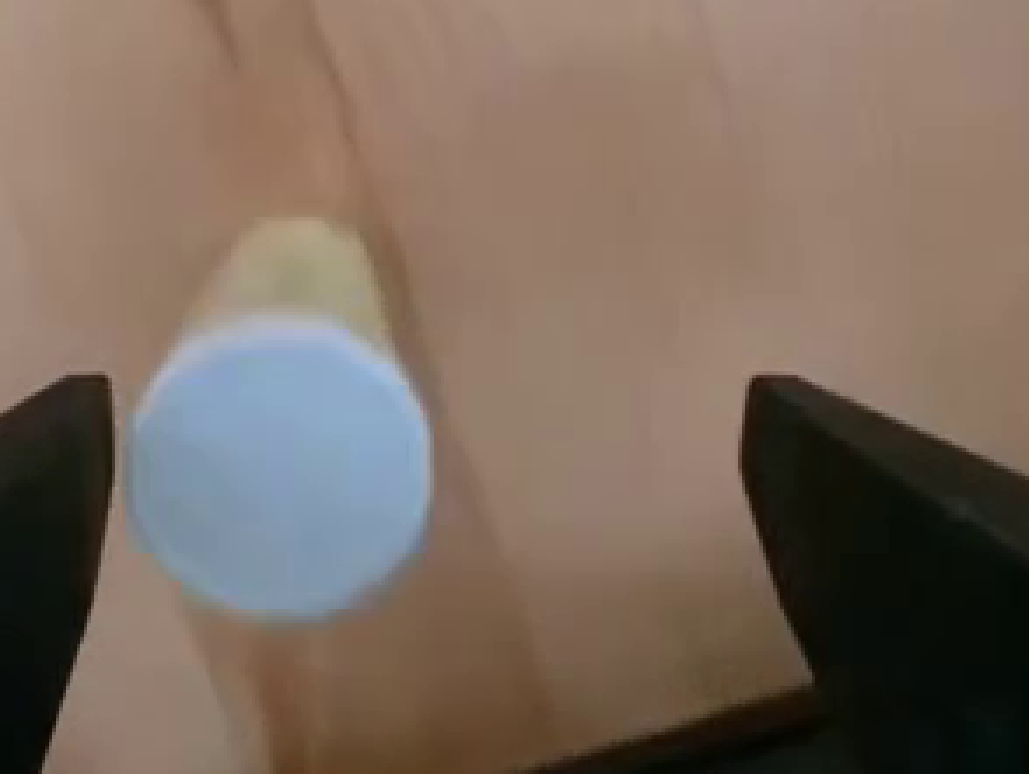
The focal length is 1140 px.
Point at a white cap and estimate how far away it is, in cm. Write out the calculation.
Pixel: (285, 460)
Edge pixels: (280, 313), (280, 618)
Size in pixels = 618 - 313 = 305 px
Real size ≈ 2.6 cm
Distance = focal length * real size / size in pixels = 1140 * 2.6 / 305 = 9.7 cm
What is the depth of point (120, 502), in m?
0.160
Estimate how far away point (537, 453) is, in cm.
15.8
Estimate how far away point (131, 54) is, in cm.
14.8
